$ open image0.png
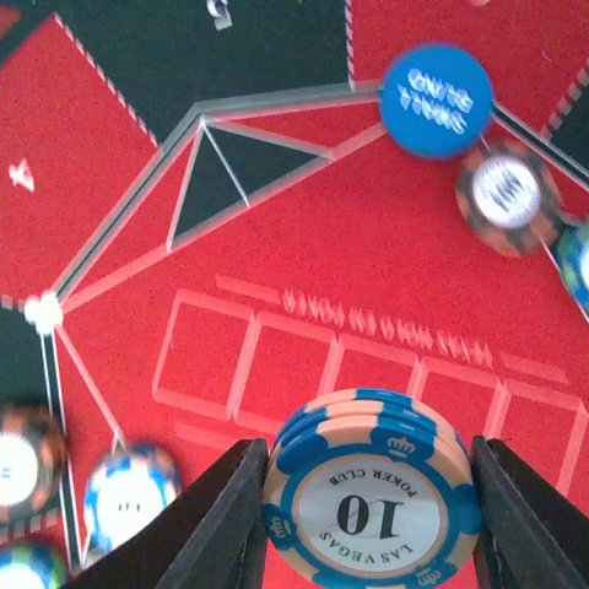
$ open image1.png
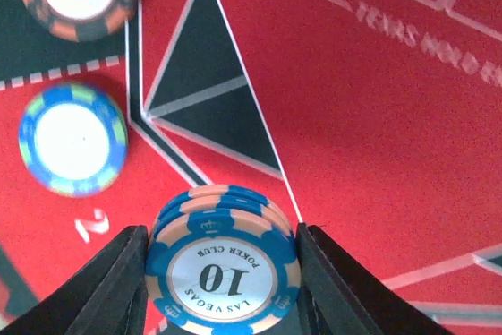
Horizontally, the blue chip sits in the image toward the left.
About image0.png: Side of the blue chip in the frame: right.
